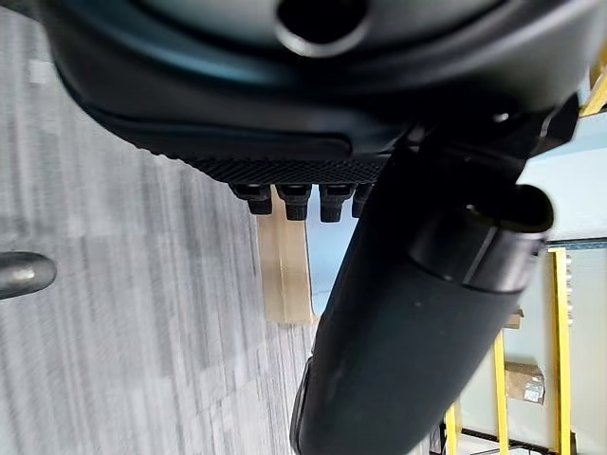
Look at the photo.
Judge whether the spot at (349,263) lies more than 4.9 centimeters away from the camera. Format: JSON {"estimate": true}
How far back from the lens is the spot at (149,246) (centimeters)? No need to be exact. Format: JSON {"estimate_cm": 66}
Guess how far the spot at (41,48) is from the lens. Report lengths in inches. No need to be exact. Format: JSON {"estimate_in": 20}
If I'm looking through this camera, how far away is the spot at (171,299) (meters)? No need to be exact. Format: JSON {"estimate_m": 0.70}
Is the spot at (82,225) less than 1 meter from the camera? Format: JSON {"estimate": true}
